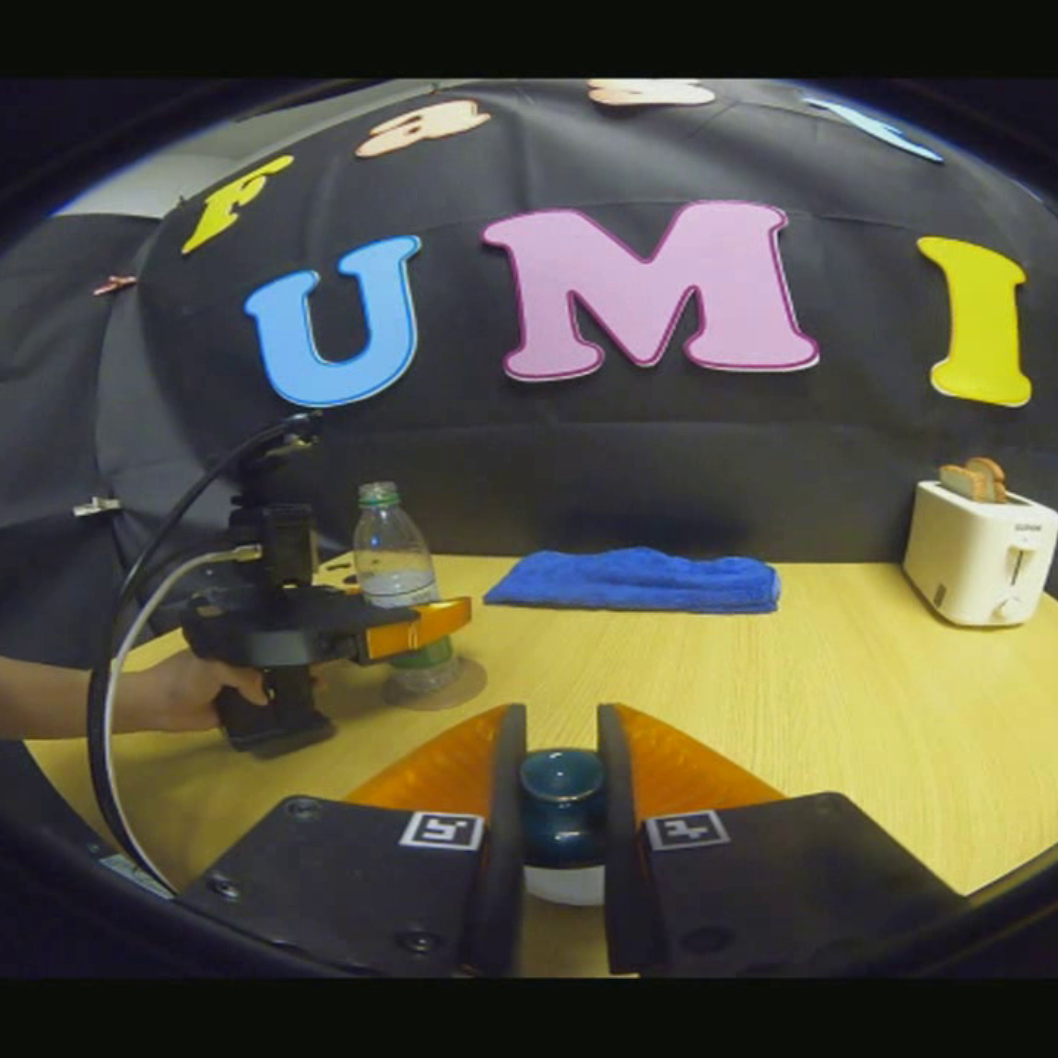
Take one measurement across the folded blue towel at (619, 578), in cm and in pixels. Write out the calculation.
Actual size: about 36.5 cm
Edge pixels: (506, 575), (780, 584)
Size in the image = sqrt((780 - 506)^2 + (584 - 575)^2) = 274 px
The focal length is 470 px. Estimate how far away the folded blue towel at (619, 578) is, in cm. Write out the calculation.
Depth = focal length * actual size / size in the image = 470 * 36.5 / 274 = 62.6 cm
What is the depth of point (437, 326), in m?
0.570
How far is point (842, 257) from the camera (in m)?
0.398
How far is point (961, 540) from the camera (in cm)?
37.3
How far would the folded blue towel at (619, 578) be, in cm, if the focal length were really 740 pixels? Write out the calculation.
Depth = focal length * actual size / size in the image = 740 * 36.5 / 274 = 98.6 cm
